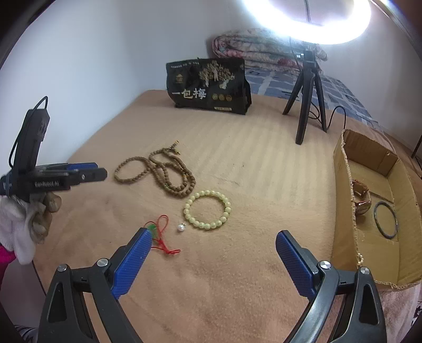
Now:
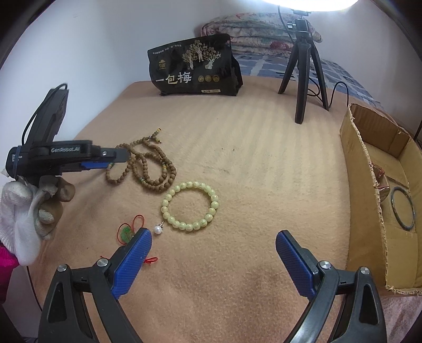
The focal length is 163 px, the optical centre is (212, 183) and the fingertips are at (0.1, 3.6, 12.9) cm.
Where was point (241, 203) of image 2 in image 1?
[248, 209]
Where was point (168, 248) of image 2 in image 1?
[189, 242]
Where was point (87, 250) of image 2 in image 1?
[109, 244]
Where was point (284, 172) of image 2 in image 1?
[283, 186]
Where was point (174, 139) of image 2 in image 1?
[190, 151]
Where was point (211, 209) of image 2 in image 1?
[225, 212]
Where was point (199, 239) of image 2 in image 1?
[215, 235]
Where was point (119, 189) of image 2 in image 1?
[142, 192]
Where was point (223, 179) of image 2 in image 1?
[234, 190]
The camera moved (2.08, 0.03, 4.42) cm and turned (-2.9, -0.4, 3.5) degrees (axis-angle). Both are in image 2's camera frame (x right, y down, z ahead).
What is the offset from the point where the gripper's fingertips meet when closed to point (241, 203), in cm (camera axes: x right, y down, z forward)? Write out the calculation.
In image 1: (248, 209)
Lens distortion: small
With the camera's turn undone = (248, 209) rotated by (2.9, 0.4, -3.5) degrees = (250, 198)
Disparity in x = 250 − 241 = 9 px, too small to triangulate
Depth by eye ≈ 16.5 cm
Right of the camera = (x − centre x) × depth / focal length = (241 − 212) × 16.5 / 163 = 2.9 cm
Down from the camera = (y − centre y) × depth / focal length = (203 − 183) × 16.5 / 163 = 2.0 cm
From the fingertips = (right, down, depth) − fingertips = (2.9, 2.0, 16.5) − (0.1, 3.6, 12.9) = (2.8, -1.6, 3.6) cm
Between the fingers? no
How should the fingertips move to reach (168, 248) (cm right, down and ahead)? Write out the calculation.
In image 1: (189, 242)
Lens distortion: too large to triangulate
Depth by eye ≈ 14.6 cm
Right of the camera ≈ -4.3 cm
Down from the camera ≈ 6.4 cm
From the fingertips = (right, down, depth) − fingertips = (-4.3, 6.4, 14.6) − (0.1, 3.6, 12.9) = (-4.4, 2.8, 1.7) cm
Between the fingers? no
